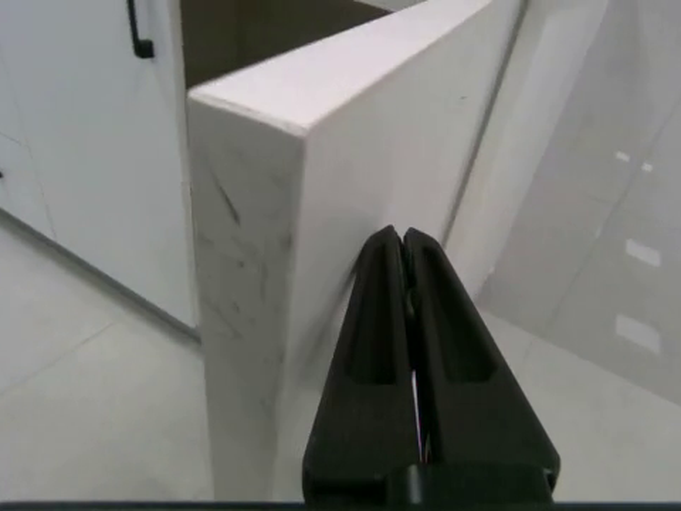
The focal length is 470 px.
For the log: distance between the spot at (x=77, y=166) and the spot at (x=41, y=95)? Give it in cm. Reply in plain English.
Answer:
The distance separating the spot at (x=77, y=166) and the spot at (x=41, y=95) is roughly 12.9 cm.
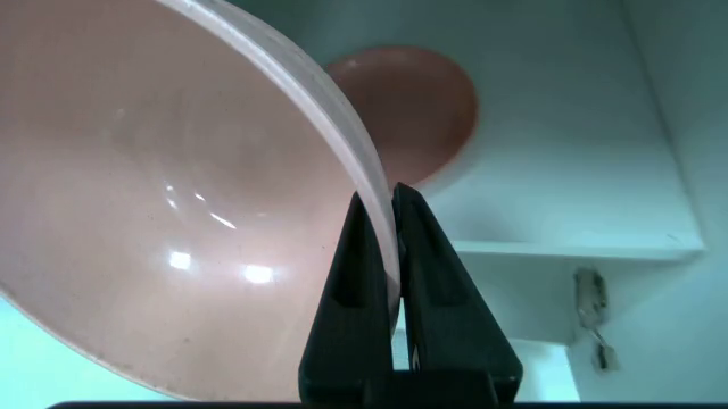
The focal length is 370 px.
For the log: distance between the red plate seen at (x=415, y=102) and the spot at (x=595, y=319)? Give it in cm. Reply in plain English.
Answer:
The distance separating the red plate seen at (x=415, y=102) and the spot at (x=595, y=319) is roughly 27.2 cm.
